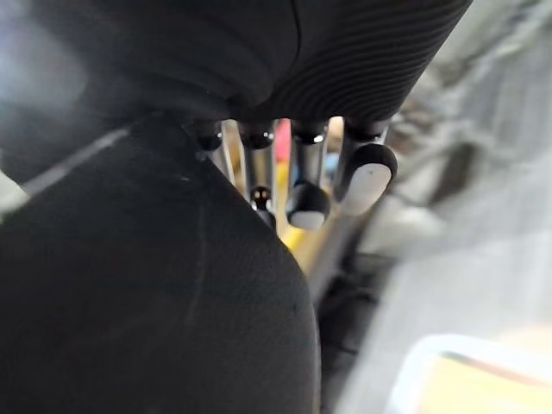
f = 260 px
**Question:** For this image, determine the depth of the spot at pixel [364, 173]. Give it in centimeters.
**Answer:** 10.2 cm.

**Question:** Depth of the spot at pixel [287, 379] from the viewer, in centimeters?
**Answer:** 6.0 cm.

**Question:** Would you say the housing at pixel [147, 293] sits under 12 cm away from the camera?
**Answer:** Yes.

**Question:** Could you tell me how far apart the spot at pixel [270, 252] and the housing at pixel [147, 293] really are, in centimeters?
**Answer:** 3.0 cm.

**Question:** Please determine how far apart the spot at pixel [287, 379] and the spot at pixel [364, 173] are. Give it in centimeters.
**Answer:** 7.5 cm.

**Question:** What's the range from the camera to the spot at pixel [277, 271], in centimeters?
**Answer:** 6.7 cm.

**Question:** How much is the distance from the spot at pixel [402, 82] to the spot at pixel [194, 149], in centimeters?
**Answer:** 5.8 cm.

